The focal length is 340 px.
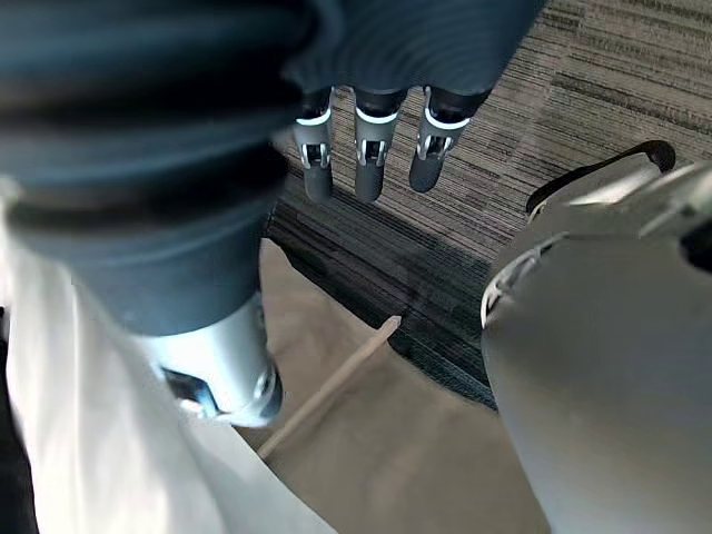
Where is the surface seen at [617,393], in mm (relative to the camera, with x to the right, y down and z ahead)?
(100, 42, 123)

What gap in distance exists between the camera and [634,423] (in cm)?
11.4

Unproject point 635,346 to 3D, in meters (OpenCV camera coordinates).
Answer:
(0.108, 0.025, 0.125)

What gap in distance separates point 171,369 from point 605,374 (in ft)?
0.495

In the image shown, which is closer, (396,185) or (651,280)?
(651,280)

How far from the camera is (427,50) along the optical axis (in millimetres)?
67

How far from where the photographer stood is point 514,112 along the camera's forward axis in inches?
20.99

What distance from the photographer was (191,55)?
4.3 centimetres

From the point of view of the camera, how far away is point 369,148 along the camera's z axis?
0.160m

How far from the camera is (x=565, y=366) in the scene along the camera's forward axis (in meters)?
0.146

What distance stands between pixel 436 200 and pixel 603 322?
0.548m

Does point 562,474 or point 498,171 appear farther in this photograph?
point 498,171

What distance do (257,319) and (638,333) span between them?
141 mm

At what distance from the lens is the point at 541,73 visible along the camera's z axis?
0.501 meters

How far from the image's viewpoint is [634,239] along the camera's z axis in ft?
0.505

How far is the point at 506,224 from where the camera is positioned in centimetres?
59.5

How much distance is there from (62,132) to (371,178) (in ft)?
0.496

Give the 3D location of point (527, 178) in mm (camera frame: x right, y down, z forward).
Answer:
(298, -167, 553)

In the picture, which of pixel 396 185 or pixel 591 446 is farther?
pixel 396 185

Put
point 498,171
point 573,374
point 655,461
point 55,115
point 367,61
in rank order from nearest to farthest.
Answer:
point 55,115 → point 367,61 → point 655,461 → point 573,374 → point 498,171

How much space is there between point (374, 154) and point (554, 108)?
0.495m

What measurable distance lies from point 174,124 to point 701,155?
0.674 metres

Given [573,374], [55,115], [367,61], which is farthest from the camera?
[573,374]
